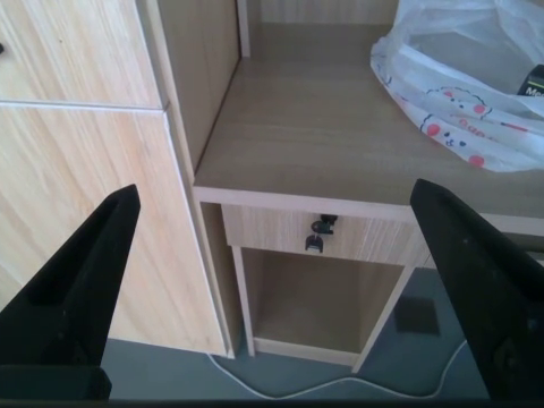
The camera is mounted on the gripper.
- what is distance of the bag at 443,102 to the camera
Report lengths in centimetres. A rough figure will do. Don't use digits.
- Forty-eight centimetres.
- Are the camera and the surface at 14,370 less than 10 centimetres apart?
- Yes.
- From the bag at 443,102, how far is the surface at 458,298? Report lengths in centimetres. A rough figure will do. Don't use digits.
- Forty-three centimetres.
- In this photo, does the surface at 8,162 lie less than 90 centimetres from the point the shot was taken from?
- Yes.
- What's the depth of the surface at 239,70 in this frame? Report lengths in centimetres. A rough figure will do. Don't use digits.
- Sixty-two centimetres.
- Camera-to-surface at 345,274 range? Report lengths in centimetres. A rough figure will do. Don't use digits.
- Ninety-eight centimetres.
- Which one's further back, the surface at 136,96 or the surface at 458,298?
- The surface at 136,96.
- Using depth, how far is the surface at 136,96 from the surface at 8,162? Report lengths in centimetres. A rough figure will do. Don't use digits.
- Twenty-three centimetres.
